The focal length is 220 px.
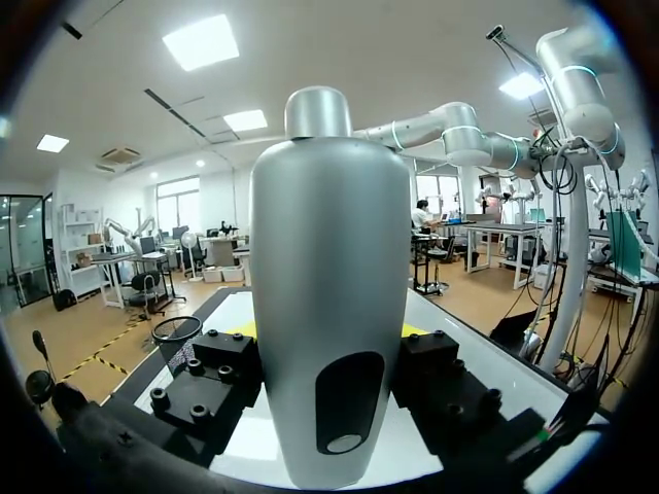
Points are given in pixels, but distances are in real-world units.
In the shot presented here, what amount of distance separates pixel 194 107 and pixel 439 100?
3.42m

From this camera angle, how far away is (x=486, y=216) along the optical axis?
4.56 m

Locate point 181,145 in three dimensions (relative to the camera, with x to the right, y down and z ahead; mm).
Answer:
(-2745, -1774, 3110)

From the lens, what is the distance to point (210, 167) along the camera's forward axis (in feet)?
14.93

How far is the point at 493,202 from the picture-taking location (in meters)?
4.76

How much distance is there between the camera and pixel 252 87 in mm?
2010

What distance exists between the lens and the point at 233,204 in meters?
5.04

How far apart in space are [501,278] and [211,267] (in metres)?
5.03

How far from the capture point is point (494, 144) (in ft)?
1.49

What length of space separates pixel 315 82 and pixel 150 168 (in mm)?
4092

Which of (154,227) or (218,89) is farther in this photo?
(154,227)

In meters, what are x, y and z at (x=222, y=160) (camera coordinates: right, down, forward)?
(-2.394, -1.823, 4.288)

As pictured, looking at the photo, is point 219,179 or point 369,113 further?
point 219,179

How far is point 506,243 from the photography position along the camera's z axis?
2824 mm

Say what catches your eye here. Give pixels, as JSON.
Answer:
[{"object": "probe", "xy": [330, 310]}]

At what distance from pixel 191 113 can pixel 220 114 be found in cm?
46.2

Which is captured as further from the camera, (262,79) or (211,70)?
(262,79)

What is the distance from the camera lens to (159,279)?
1425 millimetres
